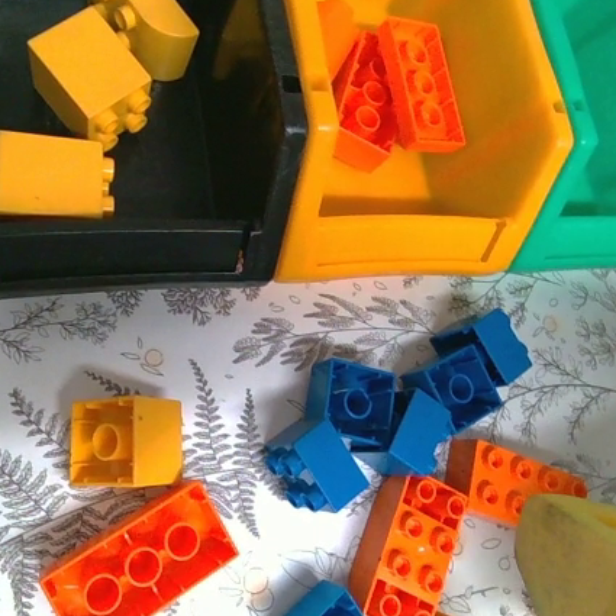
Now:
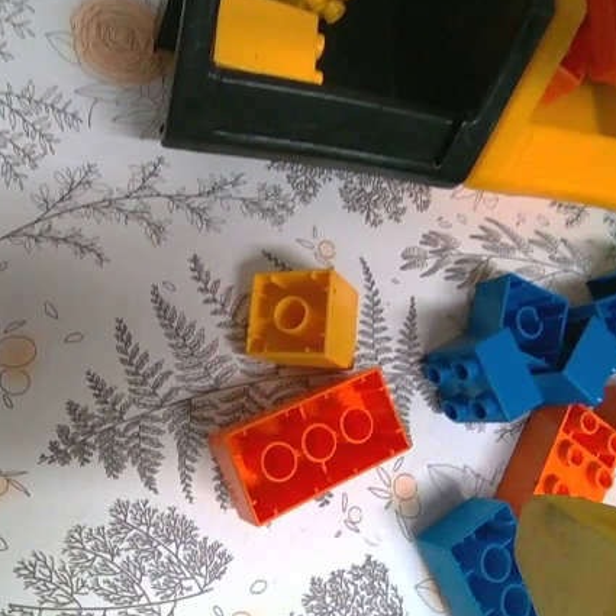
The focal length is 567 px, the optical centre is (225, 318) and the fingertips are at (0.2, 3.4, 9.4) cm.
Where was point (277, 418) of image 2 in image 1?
[96, 551]
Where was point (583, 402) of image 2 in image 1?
[416, 473]
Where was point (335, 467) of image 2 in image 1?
[163, 587]
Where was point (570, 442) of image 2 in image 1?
[410, 513]
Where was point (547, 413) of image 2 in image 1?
[392, 483]
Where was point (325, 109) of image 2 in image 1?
[111, 242]
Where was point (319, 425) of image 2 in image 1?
[142, 549]
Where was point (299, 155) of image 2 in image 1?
[94, 286]
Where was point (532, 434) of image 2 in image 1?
[382, 503]
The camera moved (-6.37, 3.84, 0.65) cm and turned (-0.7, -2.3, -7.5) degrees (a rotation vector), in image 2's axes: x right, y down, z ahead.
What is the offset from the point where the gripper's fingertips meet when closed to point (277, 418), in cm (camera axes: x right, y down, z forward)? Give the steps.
In image 1: (96, 551)
Lens distortion: small
With the camera's turn undone = (96, 551) rotated by (0.7, 2.3, 7.5) degrees = (92, 524)
Disparity in x = 92 - 277 = -185 px
Pixels from centre = 92 - 225 = -133 px
Depth = (focal length * move right - pixels from centre * move ahead) / disparity = (567 * (-6.37) - (-133) * 0.65) / (-185) = (-3611.79 - (-86.45)) / (-185) = -3525.34 / (-185) = 19.1 cm
Right of the camera = (x - centre x) * depth / focal length = (277 - 225) * 19.1 / 567 = 1.8 cm
Down from the camera = (y - centre y) * depth / focal length = (418 - 318) * 19.1 / 567 = 3.4 cm
From the fingertips = (right, down, depth) - fingertips = (1.8, 3.4, 19.1) - (0.2, 3.4, 9.4) = (1.6, 0.0, 9.7) cm
Would closing now pinch that exact spot? no
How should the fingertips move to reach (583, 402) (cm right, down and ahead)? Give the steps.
In image 1: (416, 473)
Lens distortion: small
With the camera's turn undone = (416, 473) rotated by (0.7, 2.3, 7.5) degrees = (419, 493)
Disparity in x = 419 - 583 = -164 px
Pixels from centre = 419 - 225 = 194 px
Depth = (focal length * move right - pixels from centre * move ahead) / disparity = (567 * (-6.37) - 194 * 0.65) / (-164) = (-3611.79 - 126.1) / (-164) = -3737.89 / (-164) = 22.8 cm
Right of the camera ≈ 14.6 cm
Down from the camera ≈ 3.4 cm
From the fingertips = (right, down, depth) - fingertips = (14.6, 3.4, 22.8) - (0.2, 3.4, 9.4) = (14.4, 0.0, 13.4) cm
Would closing now pinch that exact spot? no
